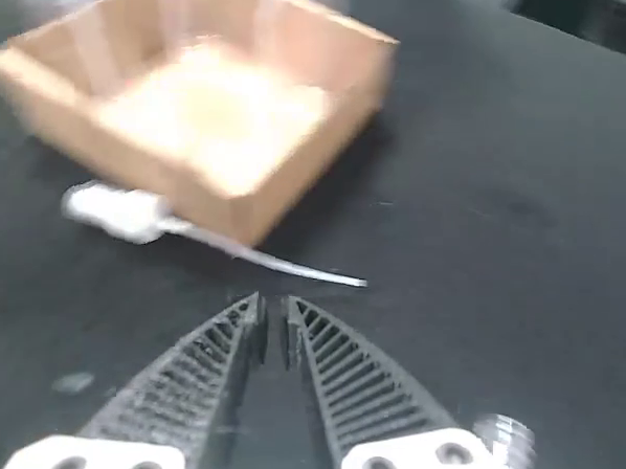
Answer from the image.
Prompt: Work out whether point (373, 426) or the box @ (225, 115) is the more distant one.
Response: The box @ (225, 115).

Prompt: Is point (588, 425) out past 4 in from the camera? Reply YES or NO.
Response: YES.

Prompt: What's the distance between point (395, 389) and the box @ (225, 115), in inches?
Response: 9.3 in.

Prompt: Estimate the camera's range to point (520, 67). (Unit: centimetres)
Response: 33.0 cm.

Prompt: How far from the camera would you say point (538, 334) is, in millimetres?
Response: 231 mm.

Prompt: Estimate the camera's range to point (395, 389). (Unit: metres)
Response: 0.094 m.

